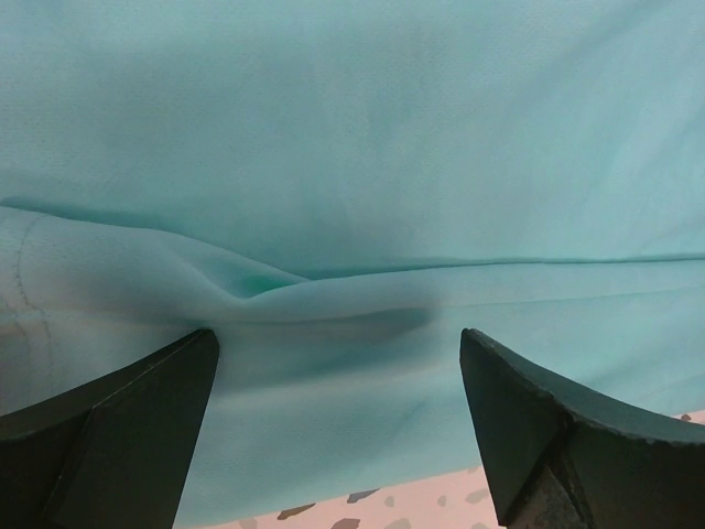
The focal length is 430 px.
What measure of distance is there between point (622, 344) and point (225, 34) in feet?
0.743

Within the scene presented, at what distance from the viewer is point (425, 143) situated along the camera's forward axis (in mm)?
148

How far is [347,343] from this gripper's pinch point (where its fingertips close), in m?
0.017

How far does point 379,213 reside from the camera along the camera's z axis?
0.501 ft

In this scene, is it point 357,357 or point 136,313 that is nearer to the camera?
point 136,313

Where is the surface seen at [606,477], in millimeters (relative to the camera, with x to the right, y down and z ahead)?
(37, 31, 63)

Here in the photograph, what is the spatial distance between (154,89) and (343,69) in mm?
55

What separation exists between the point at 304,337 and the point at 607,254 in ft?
0.463

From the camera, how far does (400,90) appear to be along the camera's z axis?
13.9 centimetres

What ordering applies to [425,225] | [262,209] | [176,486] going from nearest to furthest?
[176,486]
[262,209]
[425,225]

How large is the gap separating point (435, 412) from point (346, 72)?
14.6 centimetres

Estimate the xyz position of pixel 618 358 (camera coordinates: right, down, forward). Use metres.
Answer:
(0.136, 0.048, 0.223)

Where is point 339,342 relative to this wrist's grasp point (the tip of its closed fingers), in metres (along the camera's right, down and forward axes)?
(0.001, 0.004, 0.015)

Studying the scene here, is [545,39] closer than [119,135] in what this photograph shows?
No

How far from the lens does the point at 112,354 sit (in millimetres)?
139

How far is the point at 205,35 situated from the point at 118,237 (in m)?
0.062

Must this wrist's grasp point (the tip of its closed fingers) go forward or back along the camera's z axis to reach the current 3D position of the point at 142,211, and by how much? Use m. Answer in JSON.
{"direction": "back", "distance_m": 0.021}

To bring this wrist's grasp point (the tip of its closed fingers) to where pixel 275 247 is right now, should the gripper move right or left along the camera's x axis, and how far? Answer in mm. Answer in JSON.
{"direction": "left", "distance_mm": 20}

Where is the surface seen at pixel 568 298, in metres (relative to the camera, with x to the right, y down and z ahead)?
(0.096, 0.014, 0.196)

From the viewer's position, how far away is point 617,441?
0.061 m

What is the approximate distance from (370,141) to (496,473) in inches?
4.14

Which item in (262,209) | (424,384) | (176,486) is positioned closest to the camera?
(176,486)

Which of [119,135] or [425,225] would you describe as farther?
[425,225]

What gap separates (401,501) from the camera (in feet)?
0.701

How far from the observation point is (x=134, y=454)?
93mm

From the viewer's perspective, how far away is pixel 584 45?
151 millimetres

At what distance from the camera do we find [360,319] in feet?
0.528
